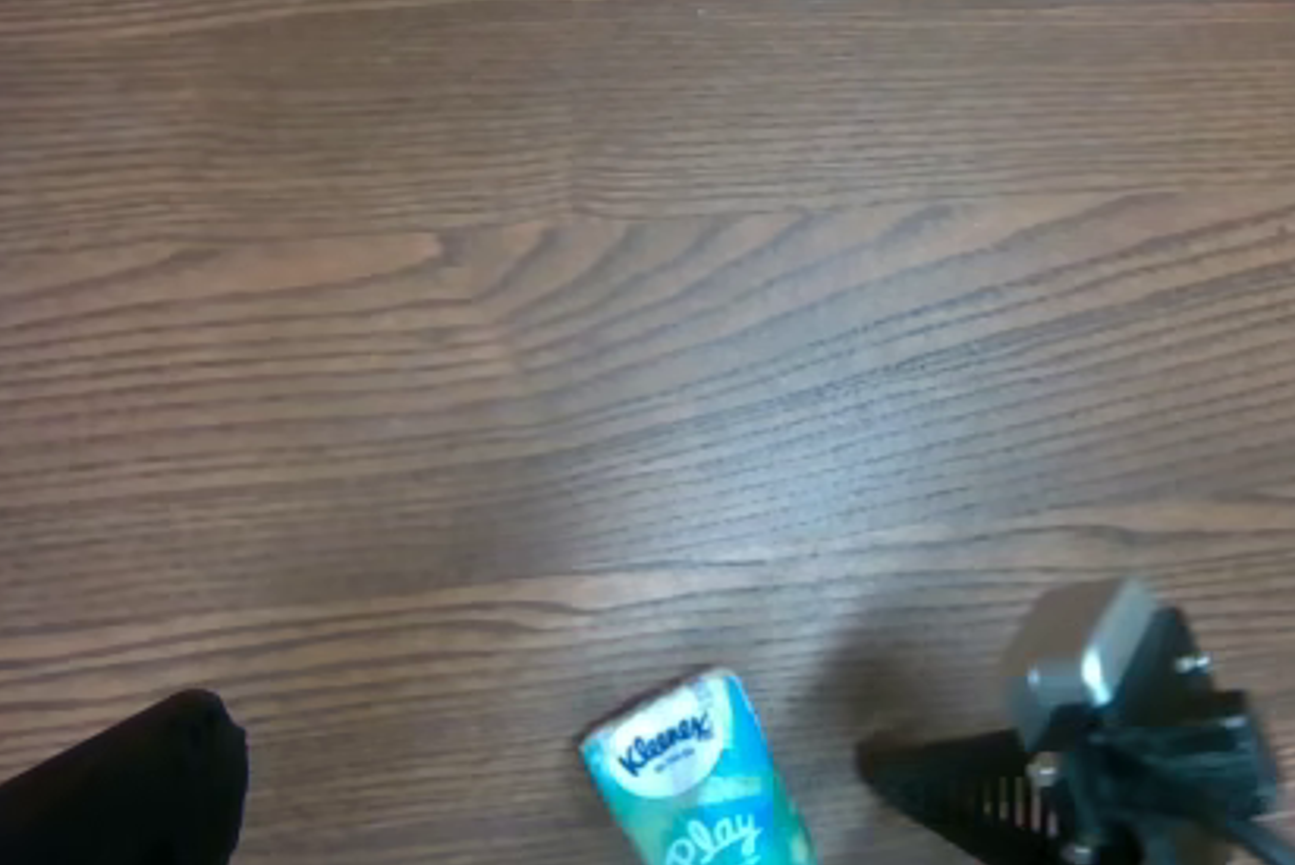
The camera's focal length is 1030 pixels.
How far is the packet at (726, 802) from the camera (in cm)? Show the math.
True size ≈ 4.6 cm
Opposite edges: (635, 845), (777, 779)
Size in the image = sqrt((777 - 635)^2 + (845 - 779)^2) = 157 px
Distance from the camera = focal length * true size / size in the image = 1030 * 4.6 / 157 = 30.2 cm
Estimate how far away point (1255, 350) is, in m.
0.394
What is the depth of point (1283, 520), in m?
0.382
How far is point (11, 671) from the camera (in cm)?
30.9
